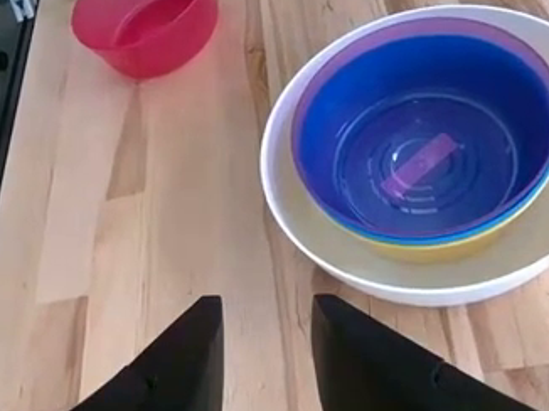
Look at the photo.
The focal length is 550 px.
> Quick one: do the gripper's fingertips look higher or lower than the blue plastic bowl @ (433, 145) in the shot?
The gripper's fingertips are lower in the shot.
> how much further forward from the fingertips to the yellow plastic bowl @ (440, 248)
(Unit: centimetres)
Still 10.9 centimetres.
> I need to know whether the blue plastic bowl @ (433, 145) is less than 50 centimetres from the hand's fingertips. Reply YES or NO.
YES.
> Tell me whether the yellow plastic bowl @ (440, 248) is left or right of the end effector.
Right, as far as I can tell.
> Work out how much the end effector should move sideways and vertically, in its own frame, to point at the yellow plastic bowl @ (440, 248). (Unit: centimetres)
Move 7.8 centimetres to the right and 3.2 centimetres down.
